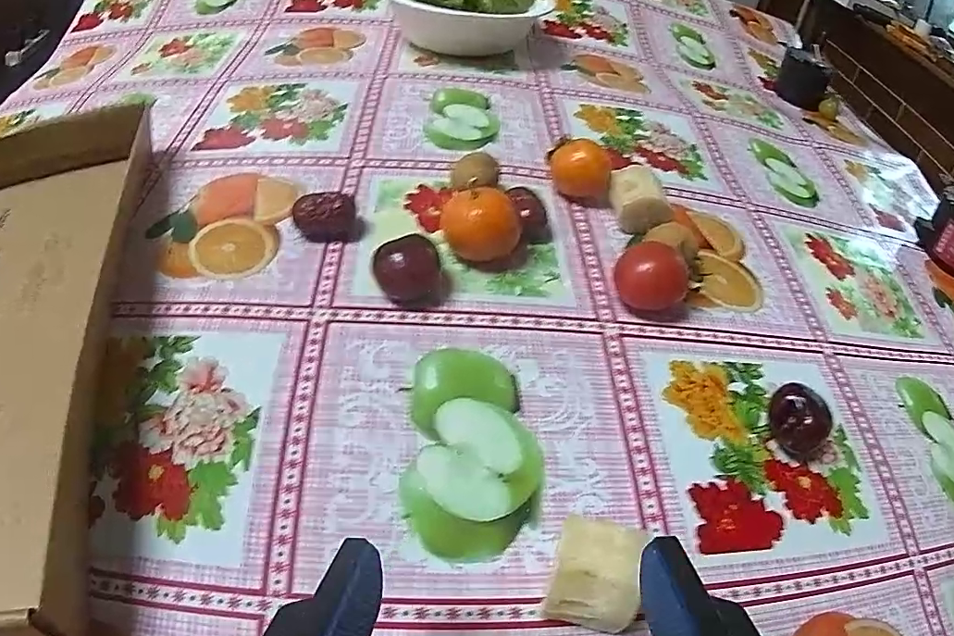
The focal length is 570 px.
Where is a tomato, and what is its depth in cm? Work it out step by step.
Location: (650, 275)
Opposite edges: (652, 239), (652, 318)
Span in the image = 318 - 239 = 79 px
Real span ~ 3.5 cm
Distance = focal length * real span / span in the image = 570 * 3.5 / 79 = 25.3 cm
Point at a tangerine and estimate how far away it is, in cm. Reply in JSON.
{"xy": [480, 221], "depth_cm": 23.7}
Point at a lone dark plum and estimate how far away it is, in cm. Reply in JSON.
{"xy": [799, 420], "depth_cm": 20.5}
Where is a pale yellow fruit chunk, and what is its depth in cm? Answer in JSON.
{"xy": [596, 573], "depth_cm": 14.8}
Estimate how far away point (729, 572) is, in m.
0.18
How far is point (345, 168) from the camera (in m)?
0.29
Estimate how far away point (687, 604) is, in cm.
9.0
